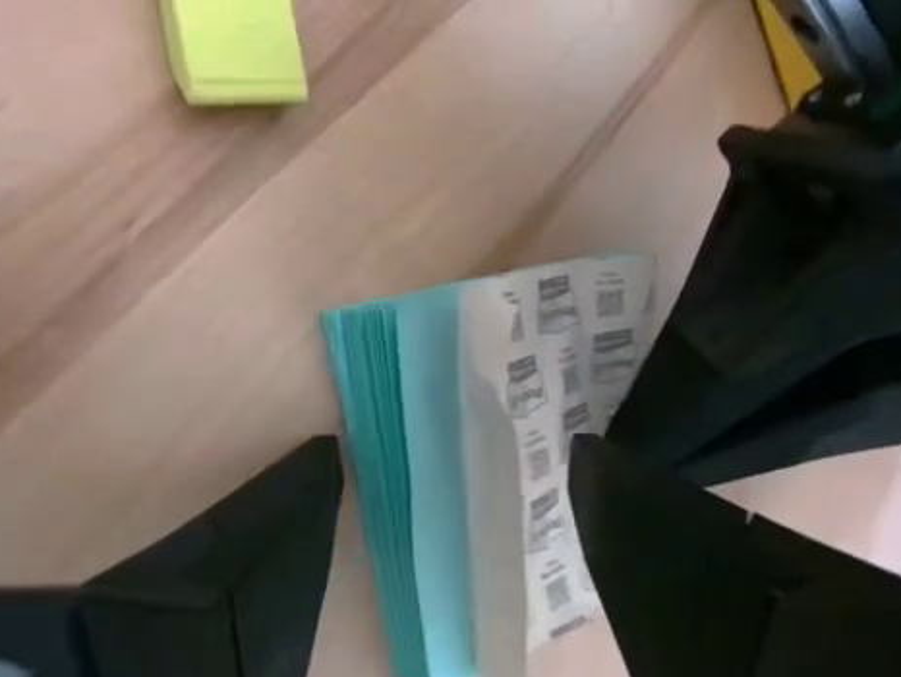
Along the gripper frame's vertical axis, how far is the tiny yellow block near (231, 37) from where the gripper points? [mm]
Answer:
Go 67 mm up.
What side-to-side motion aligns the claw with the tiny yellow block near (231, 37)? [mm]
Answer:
My estimate is 36 mm left.
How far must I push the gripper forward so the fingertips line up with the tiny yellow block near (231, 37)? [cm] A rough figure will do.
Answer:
I'd say 1 cm.
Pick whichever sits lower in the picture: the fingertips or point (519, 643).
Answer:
In the picture, point (519, 643) appears lower than the fingertips.
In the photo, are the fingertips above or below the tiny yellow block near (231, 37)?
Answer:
In the photo, the fingertips are below the tiny yellow block near (231, 37).
